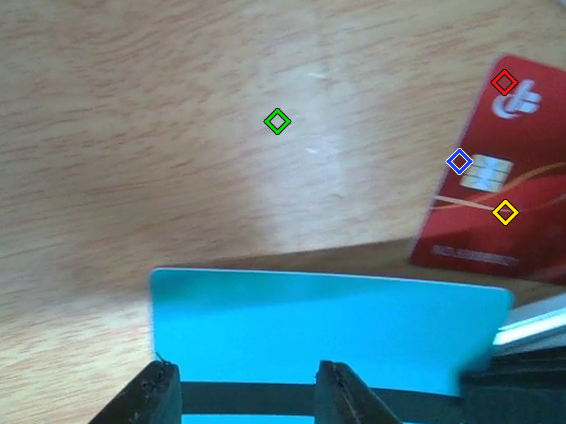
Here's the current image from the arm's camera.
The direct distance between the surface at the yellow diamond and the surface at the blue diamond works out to 2.2 centimeters.
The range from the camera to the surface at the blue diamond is 11.6 centimeters.
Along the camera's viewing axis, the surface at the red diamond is 11.0 centimeters out.
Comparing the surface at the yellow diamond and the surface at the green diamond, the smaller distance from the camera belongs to the surface at the green diamond.
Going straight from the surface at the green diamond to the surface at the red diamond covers 5.2 centimeters.
